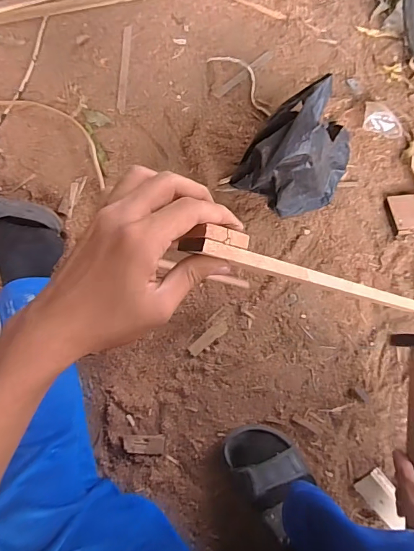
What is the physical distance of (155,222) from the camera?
8.78 inches

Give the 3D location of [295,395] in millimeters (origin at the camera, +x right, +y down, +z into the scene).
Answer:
(151, 203, 655)

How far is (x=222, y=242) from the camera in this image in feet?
0.828

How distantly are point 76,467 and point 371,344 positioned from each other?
1.711 ft

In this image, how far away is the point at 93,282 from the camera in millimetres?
217

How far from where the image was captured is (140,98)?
90.4cm

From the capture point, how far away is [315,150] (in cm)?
64.2

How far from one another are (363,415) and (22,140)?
0.910 meters

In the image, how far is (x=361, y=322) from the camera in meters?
0.698

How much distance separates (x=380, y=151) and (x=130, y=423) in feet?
2.411

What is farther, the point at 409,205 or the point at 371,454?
the point at 409,205

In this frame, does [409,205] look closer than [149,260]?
No

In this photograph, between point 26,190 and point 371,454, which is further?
point 26,190

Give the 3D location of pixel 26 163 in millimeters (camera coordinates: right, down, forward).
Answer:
(-404, -250, 865)

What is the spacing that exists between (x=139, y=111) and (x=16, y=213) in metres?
0.368

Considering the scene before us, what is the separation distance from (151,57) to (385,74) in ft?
1.849

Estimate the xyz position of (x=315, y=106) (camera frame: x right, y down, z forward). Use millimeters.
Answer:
(176, -273, 625)

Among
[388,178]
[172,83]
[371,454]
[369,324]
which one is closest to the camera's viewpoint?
[371,454]

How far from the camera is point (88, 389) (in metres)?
0.696

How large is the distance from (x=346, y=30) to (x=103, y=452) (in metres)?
1.108

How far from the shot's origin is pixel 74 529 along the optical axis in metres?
0.474

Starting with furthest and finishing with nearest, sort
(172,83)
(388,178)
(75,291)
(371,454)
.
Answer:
1. (172,83)
2. (388,178)
3. (371,454)
4. (75,291)

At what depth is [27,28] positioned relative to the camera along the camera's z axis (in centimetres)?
101.5
